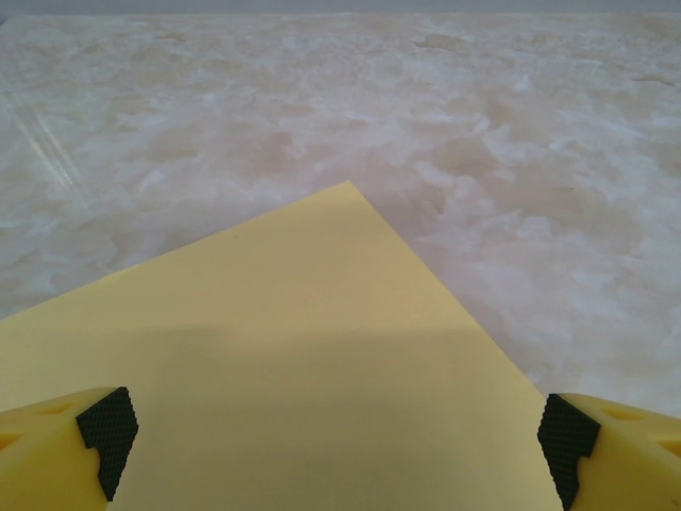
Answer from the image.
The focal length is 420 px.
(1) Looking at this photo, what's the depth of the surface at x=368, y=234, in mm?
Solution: Somewhere near 208 mm.
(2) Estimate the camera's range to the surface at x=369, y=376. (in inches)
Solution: 6.4 in or so.
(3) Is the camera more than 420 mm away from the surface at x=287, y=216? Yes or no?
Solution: no
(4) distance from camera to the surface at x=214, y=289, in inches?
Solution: The camera is 7.4 in from the surface at x=214, y=289.
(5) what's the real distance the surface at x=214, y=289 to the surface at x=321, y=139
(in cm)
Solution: That's roughly 11.9 cm.
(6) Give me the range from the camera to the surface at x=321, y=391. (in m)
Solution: Depth: 0.159 m.
